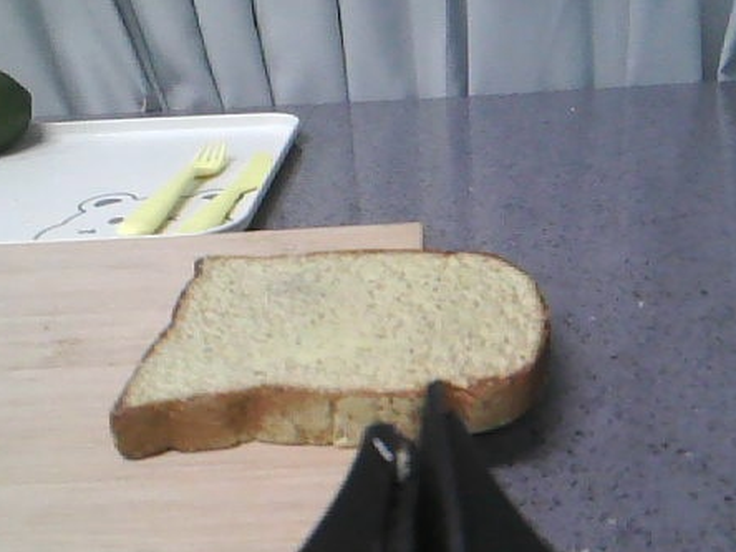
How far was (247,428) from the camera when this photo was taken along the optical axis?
0.265m

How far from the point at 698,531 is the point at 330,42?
598 millimetres

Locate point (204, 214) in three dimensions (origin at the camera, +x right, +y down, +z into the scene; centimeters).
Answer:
(-9.7, -3.7, 49.1)

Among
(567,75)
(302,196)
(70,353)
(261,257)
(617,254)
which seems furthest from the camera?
(567,75)

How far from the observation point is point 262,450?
26.4 cm

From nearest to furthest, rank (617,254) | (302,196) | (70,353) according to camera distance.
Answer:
(70,353)
(617,254)
(302,196)

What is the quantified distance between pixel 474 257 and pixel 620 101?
0.418 metres

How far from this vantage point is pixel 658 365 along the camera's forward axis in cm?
31.7

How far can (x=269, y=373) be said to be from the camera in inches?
10.58

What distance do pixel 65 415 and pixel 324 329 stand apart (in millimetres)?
94

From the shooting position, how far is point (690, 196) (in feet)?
1.574

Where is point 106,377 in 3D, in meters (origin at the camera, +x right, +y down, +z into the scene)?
(-0.098, 0.038, 0.313)

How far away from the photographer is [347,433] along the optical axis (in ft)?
0.849

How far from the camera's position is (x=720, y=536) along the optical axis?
9.19 inches

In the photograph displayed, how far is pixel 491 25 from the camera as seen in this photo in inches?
28.18

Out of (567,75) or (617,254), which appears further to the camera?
(567,75)

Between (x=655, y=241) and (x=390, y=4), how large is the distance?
397 millimetres

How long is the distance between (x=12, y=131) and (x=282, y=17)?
0.812 feet

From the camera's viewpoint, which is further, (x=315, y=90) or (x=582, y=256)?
(x=315, y=90)

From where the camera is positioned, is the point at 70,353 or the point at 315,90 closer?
the point at 70,353

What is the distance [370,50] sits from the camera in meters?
0.743

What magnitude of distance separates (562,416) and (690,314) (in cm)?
9.9

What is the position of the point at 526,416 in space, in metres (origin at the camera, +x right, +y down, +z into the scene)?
(0.057, 0.051, 0.293)
